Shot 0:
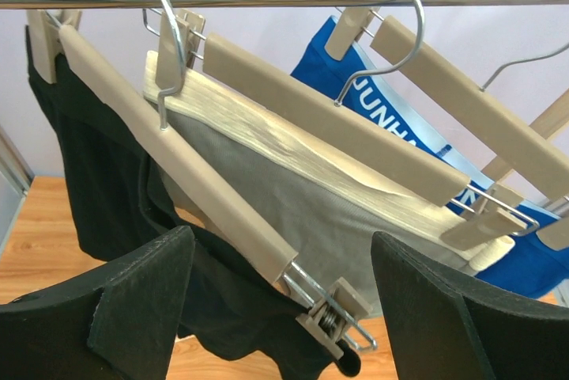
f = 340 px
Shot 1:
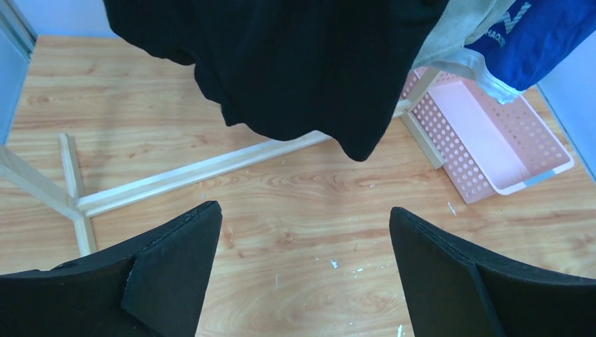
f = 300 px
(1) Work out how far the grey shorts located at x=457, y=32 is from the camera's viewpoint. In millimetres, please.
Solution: 260 millimeters.
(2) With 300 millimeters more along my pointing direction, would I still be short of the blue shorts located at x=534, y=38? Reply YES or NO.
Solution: NO.
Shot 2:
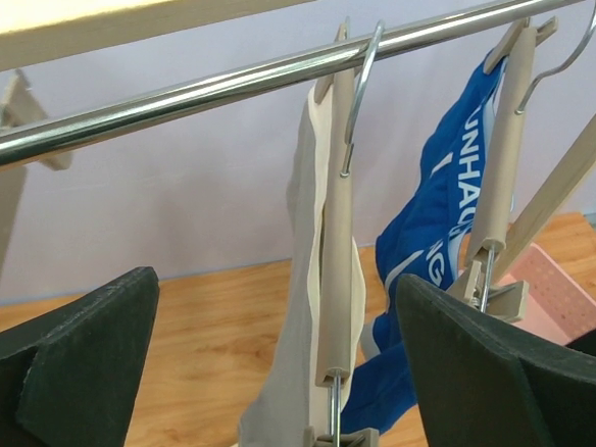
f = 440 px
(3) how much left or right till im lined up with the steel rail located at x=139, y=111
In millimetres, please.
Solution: 38 millimeters to the left.
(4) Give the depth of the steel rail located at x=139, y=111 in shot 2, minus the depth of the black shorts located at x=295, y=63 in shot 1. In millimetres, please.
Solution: -103 millimeters.
